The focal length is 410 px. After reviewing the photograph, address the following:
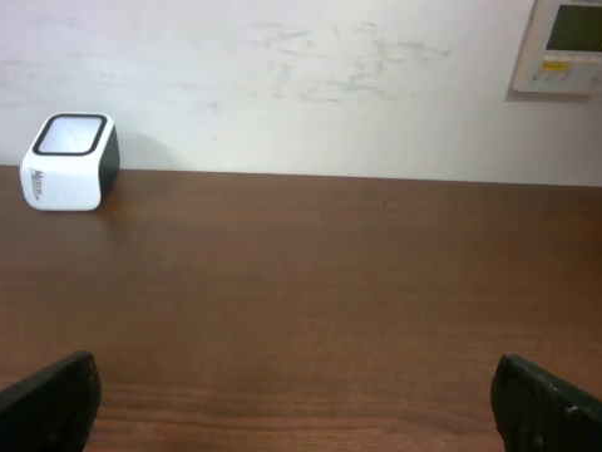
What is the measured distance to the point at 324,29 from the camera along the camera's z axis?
1.723ft

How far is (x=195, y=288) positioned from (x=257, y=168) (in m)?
0.28

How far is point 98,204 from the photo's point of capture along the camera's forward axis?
48.8 centimetres

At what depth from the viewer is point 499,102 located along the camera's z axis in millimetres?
580

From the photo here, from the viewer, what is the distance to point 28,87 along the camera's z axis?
1.801 ft

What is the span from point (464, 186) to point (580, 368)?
1.151ft

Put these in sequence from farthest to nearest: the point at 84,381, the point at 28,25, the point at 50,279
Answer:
the point at 28,25 → the point at 50,279 → the point at 84,381

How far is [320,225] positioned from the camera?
1.625 ft

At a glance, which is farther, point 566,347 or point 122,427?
point 566,347

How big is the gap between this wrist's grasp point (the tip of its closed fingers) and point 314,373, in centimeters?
22.0

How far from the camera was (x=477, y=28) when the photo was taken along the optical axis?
1.740 ft

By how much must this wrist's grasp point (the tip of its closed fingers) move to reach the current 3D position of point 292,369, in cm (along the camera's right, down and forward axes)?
(-0.4, 7.3, 20.9)

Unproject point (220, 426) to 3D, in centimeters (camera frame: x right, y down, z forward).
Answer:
(-5.2, 12.9, 26.0)

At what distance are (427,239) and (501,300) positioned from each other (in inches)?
4.50

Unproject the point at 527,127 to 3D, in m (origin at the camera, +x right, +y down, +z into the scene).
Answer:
(0.333, -0.145, 0.600)

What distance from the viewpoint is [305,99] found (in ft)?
1.87

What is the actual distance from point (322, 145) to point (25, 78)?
1.382 feet

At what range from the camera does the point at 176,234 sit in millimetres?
460

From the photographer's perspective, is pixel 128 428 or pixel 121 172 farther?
pixel 121 172

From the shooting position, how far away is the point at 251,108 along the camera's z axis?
1.885ft

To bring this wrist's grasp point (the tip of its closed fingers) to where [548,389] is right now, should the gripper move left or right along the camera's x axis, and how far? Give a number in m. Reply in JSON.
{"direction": "right", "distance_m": 0.048}

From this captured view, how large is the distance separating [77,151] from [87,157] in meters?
0.02

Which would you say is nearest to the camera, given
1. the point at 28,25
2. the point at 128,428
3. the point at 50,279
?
the point at 128,428

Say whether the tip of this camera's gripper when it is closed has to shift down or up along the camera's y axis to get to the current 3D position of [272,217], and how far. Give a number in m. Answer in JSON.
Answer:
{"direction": "up", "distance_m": 0.045}

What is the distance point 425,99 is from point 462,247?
0.23 m

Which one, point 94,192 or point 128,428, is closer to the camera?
point 128,428

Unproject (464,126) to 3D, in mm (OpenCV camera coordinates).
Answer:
(239, -146, 597)
